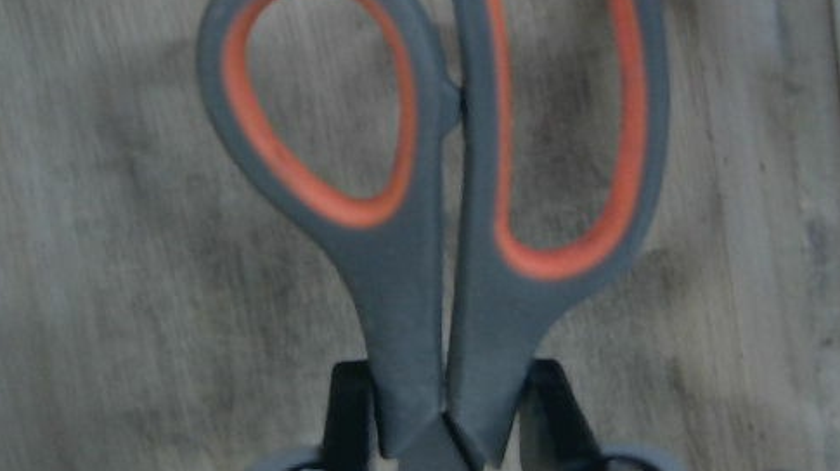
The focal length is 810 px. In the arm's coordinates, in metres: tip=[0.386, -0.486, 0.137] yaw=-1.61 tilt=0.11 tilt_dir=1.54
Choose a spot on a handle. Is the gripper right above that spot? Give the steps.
Handle: at (515, 288)
Where the gripper would land: (446, 408)
Gap right in the picture ≈ 0.013 m
Gap up in the picture ≈ 0.030 m
Picture right, in the arm's axes = (cos(yaw), sin(yaw)) = (cos(-1.61), sin(-1.61)) = (-0.039, -0.999)
Picture up, in the arm's axes = (-sin(yaw), cos(yaw)) = (0.999, -0.039)
Move = gap right × picture right + gap up × picture up = 0.013 × (-0.039, -0.999) + 0.030 × (0.999, -0.039) = (0.029, -0.014) m
New position = tip + move = (0.386, -0.486) + (0.029, -0.014) = (0.415, -0.500) m
Distance to move = √(0.029² + (-0.014)²) = 0.032 m
Lined up (within 0.02 m)? 0.032 ≥ 0.02, so no
